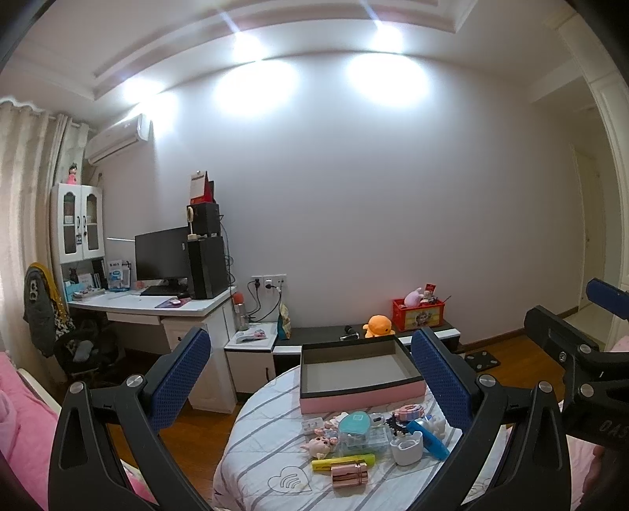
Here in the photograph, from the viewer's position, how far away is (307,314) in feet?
5.466

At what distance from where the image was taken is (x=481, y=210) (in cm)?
151.8

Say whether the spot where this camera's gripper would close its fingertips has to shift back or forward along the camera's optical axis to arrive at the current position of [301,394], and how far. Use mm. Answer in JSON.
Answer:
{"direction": "forward", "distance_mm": 303}

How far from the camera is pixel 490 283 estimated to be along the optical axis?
5.143 feet

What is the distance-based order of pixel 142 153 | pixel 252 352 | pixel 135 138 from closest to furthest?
pixel 252 352, pixel 135 138, pixel 142 153

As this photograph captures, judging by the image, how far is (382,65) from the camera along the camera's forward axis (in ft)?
4.698

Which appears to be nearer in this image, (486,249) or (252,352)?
(252,352)

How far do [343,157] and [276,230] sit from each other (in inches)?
26.57

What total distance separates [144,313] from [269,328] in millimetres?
828

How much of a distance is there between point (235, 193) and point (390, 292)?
1.292 meters

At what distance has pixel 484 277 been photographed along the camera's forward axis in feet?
5.139

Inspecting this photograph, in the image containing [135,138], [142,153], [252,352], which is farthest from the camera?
[142,153]

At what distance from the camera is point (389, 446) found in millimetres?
310

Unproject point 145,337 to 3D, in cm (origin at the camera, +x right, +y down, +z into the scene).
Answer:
(-155.9, 75.6, 184.6)

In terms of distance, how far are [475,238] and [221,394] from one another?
2070 millimetres

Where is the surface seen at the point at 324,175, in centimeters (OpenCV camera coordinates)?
(10.6, -56.4, 156.4)

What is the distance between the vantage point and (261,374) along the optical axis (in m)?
1.328

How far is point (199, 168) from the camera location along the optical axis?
5.272ft

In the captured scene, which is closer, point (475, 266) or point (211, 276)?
point (211, 276)

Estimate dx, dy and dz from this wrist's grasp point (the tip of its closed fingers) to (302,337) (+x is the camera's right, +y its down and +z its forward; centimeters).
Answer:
(-3.8, 47.2, 138.4)

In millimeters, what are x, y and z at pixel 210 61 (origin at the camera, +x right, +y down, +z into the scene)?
(-805, -1613, 1368)

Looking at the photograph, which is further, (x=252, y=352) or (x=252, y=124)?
(x=252, y=124)

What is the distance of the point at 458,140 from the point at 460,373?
2.040 meters

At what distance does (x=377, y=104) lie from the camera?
1.484m

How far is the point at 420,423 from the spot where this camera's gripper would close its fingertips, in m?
0.372

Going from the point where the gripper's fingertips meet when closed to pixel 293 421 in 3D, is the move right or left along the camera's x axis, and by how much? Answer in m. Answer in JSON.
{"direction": "left", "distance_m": 0.031}

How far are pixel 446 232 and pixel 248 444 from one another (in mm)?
1732
